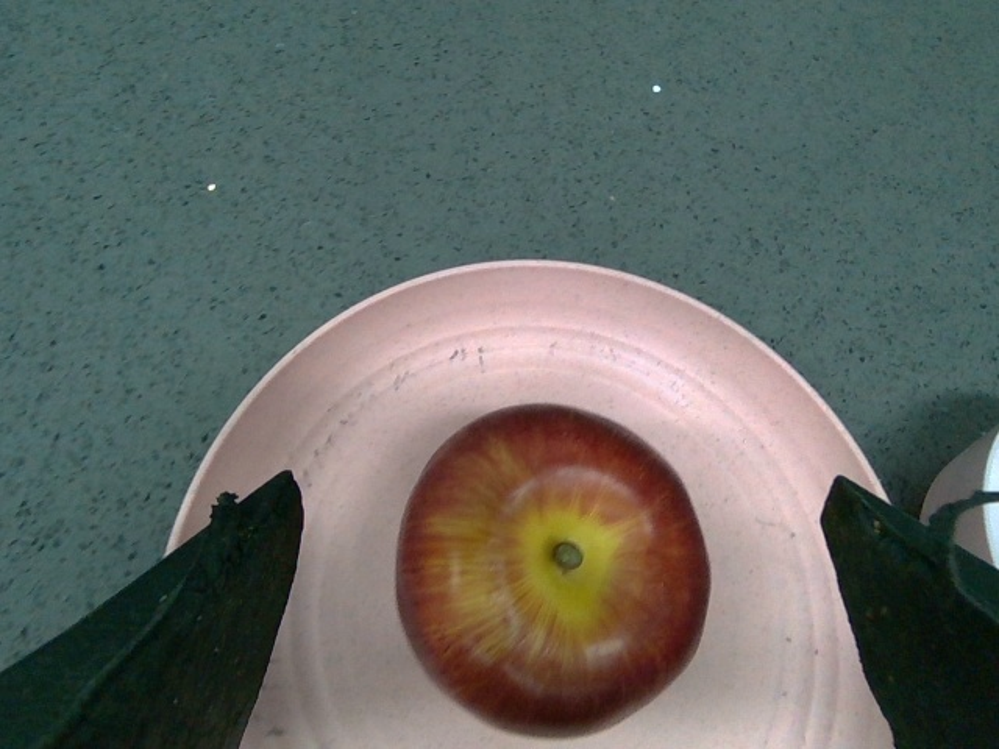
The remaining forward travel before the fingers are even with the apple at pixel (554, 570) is 1.6 cm.
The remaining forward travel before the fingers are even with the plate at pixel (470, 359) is 11.8 cm.
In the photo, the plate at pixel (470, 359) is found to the left of the gripper.
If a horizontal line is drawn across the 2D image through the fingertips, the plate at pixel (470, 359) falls above it.
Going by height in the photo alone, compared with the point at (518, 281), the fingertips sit lower.
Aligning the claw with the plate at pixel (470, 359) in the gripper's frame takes 2.0 cm left and 3.7 cm down.
